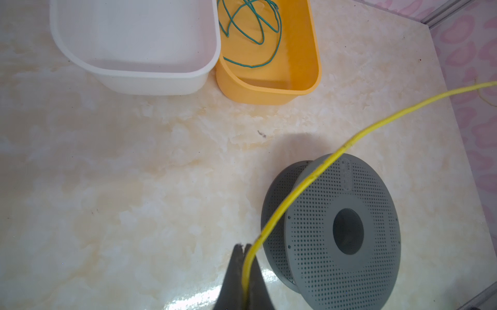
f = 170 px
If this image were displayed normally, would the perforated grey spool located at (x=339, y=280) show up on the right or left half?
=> Right
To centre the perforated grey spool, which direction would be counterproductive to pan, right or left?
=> Left
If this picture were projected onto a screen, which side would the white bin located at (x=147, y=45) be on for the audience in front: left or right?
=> Left
